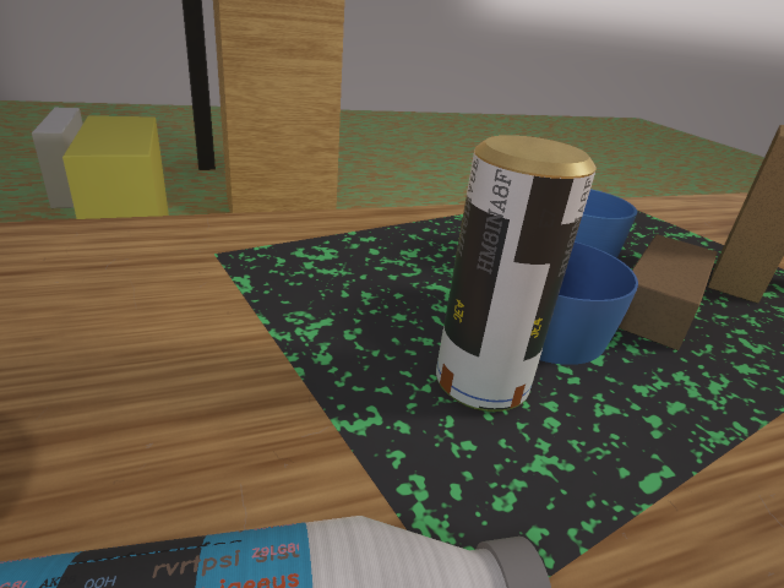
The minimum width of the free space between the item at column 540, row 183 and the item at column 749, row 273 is 233 mm.
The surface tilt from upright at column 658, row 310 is 0°.
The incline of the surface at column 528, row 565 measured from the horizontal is 3°.
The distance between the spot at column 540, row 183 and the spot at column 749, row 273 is 303 mm.
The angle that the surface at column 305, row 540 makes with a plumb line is 69°.
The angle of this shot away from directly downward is 60°.
